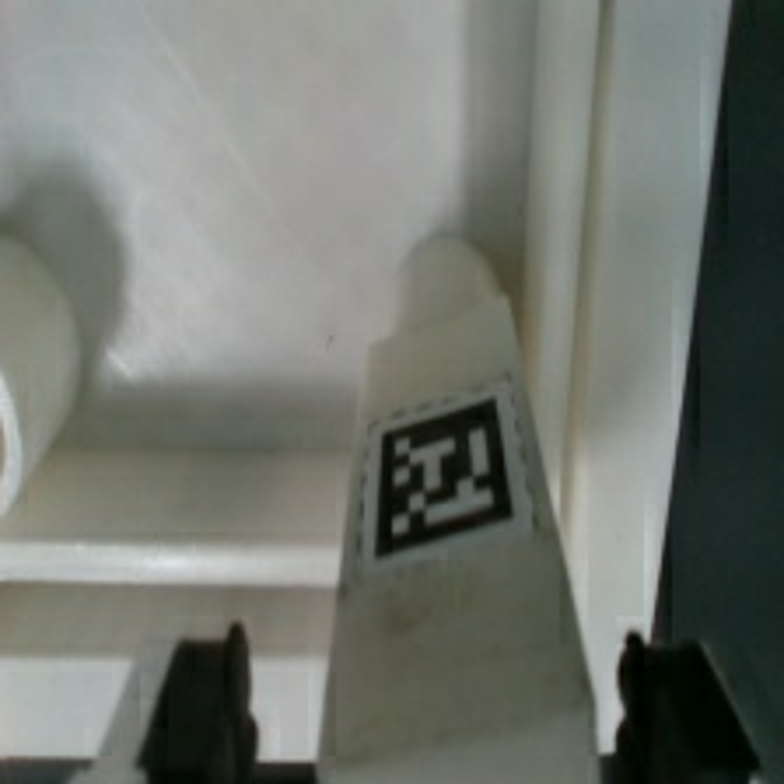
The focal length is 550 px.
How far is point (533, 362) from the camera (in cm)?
12.4
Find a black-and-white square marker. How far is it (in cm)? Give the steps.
Pixel: (442, 474)
Opposite edges: (364, 495), (520, 455)
Span in the image = √((520 - 364)² + (495 - 455)²) = 161 px
Real span ≈ 2.5 cm
Distance = focal length · real span / span in the image = 550 · 2.5 / 161 = 8.5 cm
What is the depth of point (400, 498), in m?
0.087
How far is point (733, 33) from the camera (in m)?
0.129
